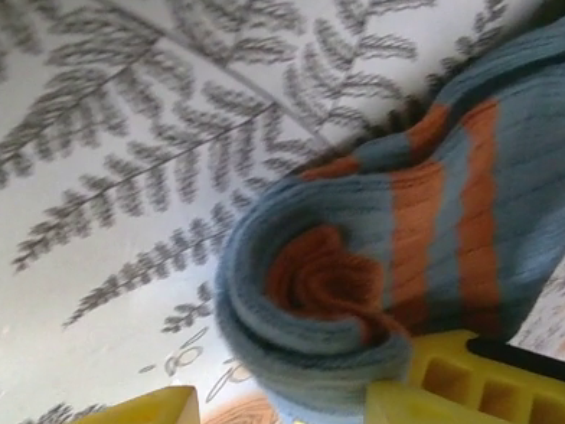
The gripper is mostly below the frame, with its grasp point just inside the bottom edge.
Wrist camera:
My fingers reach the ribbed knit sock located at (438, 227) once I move 33 mm to the right, 16 mm up and 35 mm forward.
